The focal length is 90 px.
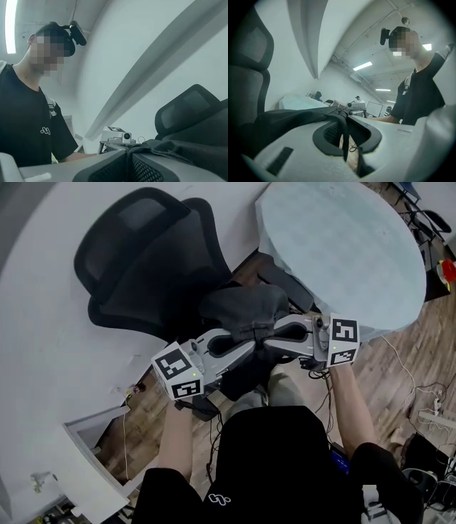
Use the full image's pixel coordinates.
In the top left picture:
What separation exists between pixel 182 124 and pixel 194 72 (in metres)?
0.331

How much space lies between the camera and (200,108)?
290 millimetres

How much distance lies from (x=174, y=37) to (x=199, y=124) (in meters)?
0.586

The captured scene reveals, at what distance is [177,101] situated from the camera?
420 mm

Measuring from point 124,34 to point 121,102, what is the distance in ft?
2.328

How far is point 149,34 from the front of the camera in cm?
52.1

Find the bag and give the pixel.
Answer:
(216, 157)

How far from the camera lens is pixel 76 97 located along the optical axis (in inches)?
114.97

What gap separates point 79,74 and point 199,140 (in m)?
2.655

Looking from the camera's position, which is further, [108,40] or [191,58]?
[108,40]

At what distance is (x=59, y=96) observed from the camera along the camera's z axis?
9.017ft

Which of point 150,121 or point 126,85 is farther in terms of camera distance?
point 126,85

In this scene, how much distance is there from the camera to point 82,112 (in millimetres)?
2059

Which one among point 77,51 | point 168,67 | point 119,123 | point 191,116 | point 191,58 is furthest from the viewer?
point 77,51

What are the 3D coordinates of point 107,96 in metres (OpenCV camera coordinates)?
(-0.071, 0.057, 0.943)

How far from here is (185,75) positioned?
1.448 ft

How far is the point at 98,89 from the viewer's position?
1.163 metres

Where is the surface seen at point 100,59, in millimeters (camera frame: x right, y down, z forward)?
(-187, -434, 1210)
